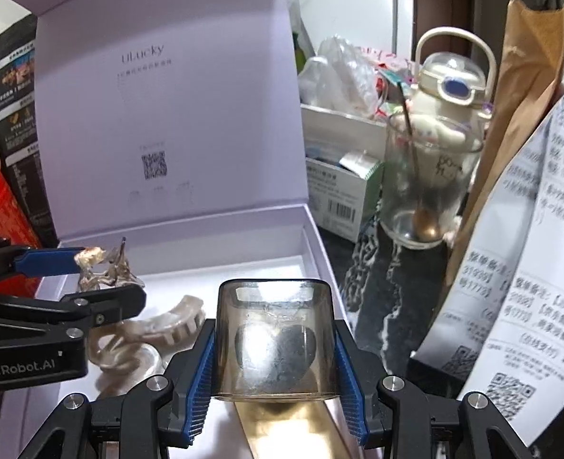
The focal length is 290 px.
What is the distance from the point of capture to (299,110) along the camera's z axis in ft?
0.653

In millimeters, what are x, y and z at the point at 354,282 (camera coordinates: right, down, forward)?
(60, 43, 235)

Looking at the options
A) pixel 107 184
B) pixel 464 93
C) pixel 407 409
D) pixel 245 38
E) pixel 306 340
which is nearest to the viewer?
pixel 407 409

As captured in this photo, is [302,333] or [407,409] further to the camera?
[302,333]

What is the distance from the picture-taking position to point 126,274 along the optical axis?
15.9 cm

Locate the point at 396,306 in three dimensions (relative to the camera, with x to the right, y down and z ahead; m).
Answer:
(0.091, 0.060, 0.213)

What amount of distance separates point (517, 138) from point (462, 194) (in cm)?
14.6

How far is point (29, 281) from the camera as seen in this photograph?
17.6 centimetres

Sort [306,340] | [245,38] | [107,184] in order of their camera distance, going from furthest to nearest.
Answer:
[107,184] > [245,38] > [306,340]

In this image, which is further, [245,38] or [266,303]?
[245,38]

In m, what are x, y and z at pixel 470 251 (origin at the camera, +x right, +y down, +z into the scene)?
(0.094, 0.010, 0.124)

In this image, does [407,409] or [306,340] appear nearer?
[407,409]

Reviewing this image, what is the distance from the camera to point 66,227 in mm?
204

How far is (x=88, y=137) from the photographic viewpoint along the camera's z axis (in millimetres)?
185

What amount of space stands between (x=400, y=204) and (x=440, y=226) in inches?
1.83

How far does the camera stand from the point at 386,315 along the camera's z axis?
0.209 metres

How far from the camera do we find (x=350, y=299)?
0.222m

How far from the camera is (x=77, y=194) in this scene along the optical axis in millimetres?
197

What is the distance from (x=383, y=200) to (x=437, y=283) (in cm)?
9.2

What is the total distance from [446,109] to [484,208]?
0.187m

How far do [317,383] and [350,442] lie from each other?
5.9cm

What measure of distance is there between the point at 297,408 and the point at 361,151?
8.02 inches

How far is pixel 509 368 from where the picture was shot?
10.9 cm
